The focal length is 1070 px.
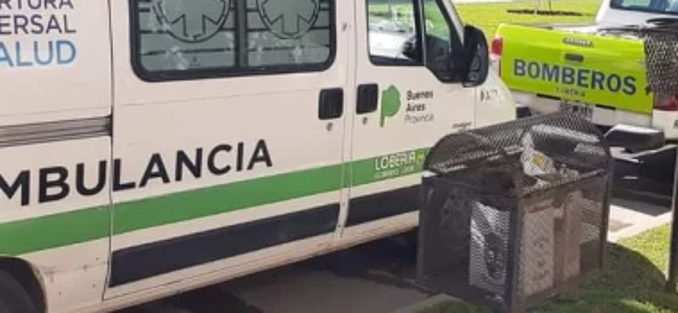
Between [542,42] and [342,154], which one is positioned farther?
[542,42]

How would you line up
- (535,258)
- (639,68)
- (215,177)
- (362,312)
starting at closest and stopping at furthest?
(535,258) < (215,177) < (362,312) < (639,68)

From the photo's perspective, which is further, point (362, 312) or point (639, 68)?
point (639, 68)

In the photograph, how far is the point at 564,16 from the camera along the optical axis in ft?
85.7

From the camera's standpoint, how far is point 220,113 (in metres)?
4.67

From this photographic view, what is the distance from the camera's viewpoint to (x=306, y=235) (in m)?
5.31

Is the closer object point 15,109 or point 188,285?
point 15,109

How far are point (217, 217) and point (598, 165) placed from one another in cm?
188

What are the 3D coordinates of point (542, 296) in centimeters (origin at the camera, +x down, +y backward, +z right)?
(44, -334, 64)

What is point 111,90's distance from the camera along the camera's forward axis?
4255 millimetres

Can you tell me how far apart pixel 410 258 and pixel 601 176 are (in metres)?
3.07

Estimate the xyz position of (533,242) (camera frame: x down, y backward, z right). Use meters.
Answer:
(0.26, -3.26, 0.60)

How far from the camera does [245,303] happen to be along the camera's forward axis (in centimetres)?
567

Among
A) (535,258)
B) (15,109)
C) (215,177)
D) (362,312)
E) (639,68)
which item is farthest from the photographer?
(639,68)

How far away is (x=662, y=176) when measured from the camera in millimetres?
9235

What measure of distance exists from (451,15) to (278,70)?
4.36 ft

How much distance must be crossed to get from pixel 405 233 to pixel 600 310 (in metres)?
1.42

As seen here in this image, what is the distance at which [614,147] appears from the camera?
8307 millimetres

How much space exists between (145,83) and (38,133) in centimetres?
50

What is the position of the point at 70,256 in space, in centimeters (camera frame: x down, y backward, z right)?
(40, -432, -107)

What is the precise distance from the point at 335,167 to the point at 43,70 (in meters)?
1.71

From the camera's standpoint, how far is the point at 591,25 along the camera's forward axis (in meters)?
9.86

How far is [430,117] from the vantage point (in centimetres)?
578
